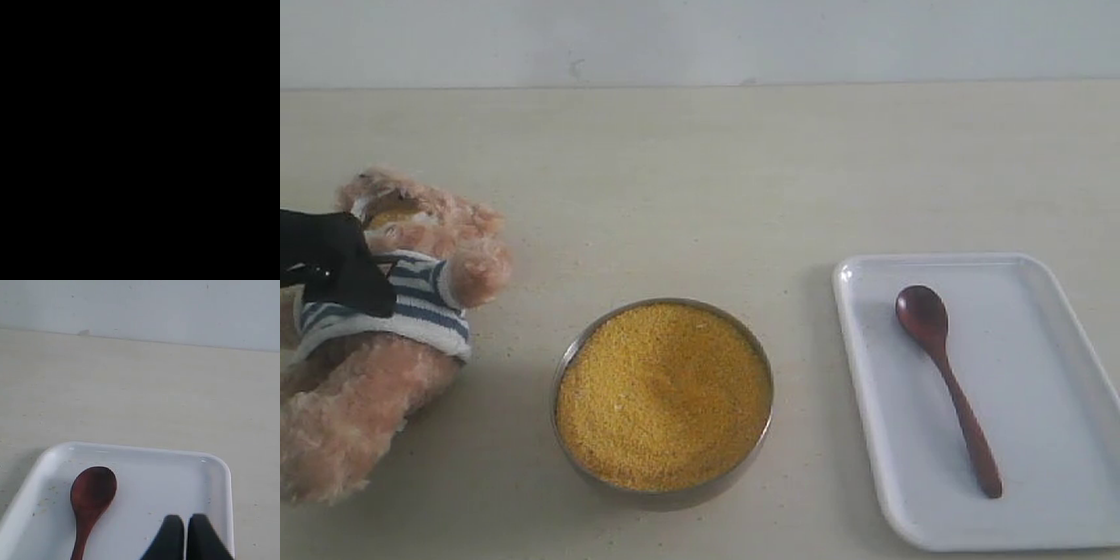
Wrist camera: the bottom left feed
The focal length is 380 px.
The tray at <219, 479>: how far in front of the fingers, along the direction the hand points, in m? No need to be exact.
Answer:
0.26 m
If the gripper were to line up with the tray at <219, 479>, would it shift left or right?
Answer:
Right
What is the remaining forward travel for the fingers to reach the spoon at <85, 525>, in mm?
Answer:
182 mm
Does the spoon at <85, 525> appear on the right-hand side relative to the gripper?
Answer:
No
